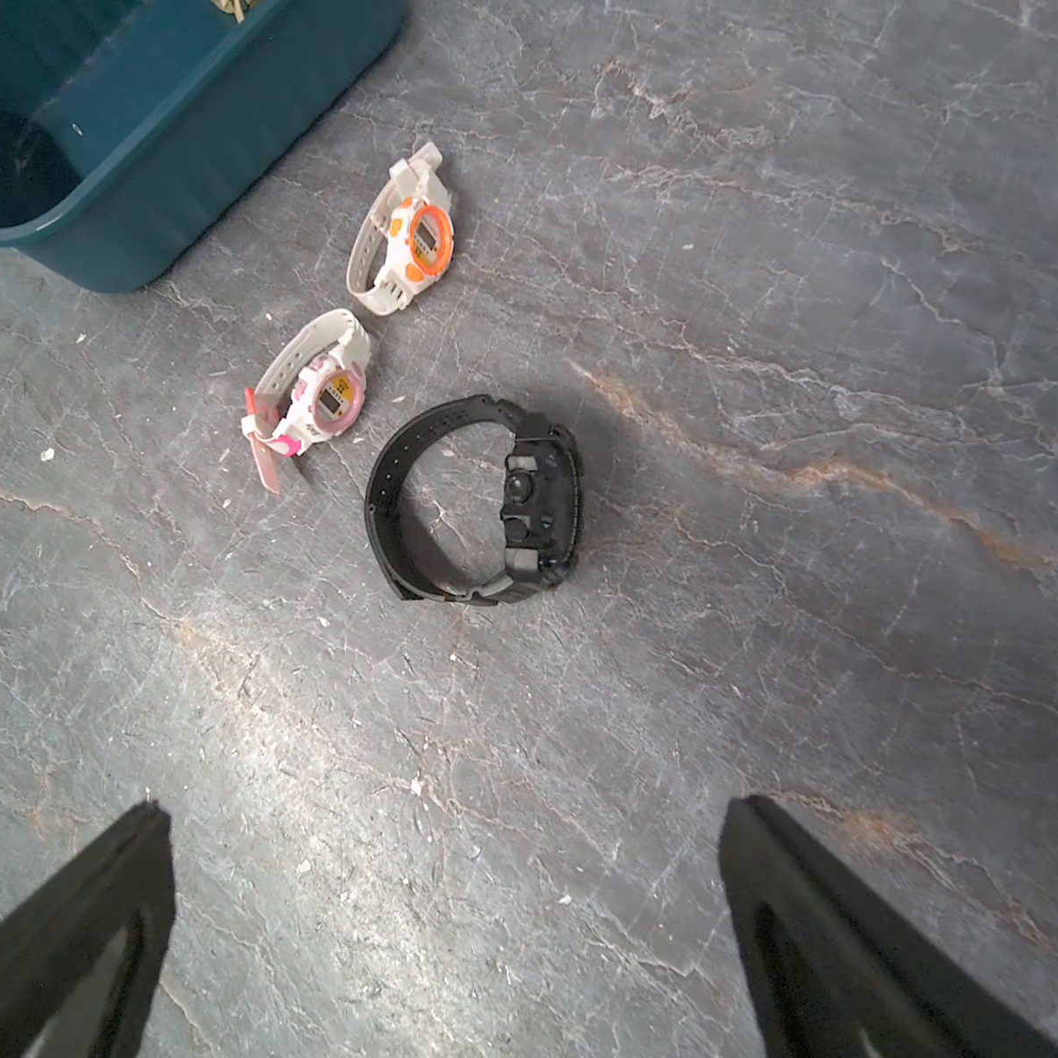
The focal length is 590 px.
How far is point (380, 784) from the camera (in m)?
0.233
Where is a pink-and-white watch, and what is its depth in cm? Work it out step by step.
Location: (307, 398)
Endpoints: (252, 451), (368, 335)
Apparent size = √((368 − 252)² + (451 − 335)²) = 164 px
Physical size ≈ 6.8 cm
Depth = focal length × physical size ÷ apparent size = 590 × 6.8 ÷ 164 = 24.5 cm
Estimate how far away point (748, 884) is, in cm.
9.0
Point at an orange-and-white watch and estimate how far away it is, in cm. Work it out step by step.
Location: (406, 222)
Endpoints: (371, 309), (439, 179)
Apparent size = √((439 − 371)² + (309 − 179)²) = 147 px
Physical size ≈ 5.9 cm
Depth = focal length × physical size ÷ apparent size = 590 × 5.9 ÷ 147 = 23.7 cm
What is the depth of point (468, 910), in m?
0.217
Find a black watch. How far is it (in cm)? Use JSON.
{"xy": [541, 468], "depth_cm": 19.1}
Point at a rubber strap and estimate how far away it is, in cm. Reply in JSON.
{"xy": [477, 409], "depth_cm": 22.6}
